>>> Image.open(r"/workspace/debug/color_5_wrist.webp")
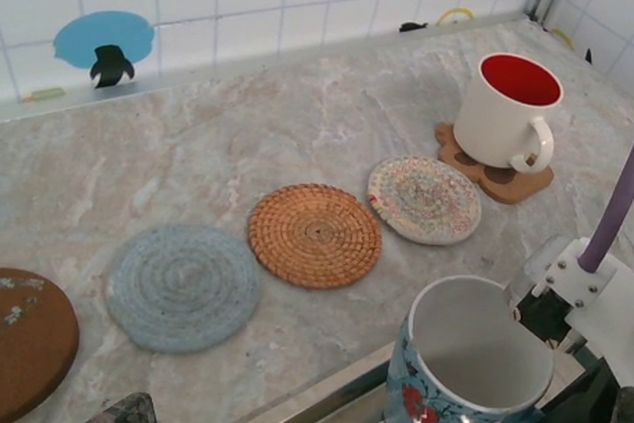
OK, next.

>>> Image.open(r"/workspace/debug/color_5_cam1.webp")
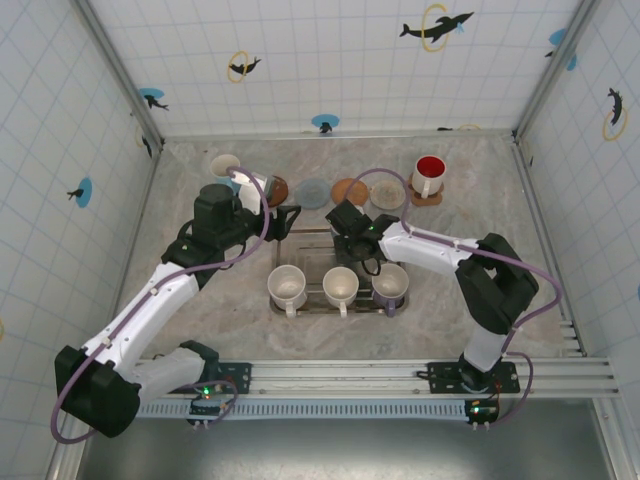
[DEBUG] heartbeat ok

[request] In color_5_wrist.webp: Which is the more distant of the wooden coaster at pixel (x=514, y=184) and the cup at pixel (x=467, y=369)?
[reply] the wooden coaster
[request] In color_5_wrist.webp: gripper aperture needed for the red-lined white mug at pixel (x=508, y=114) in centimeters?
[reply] 8.6 centimeters
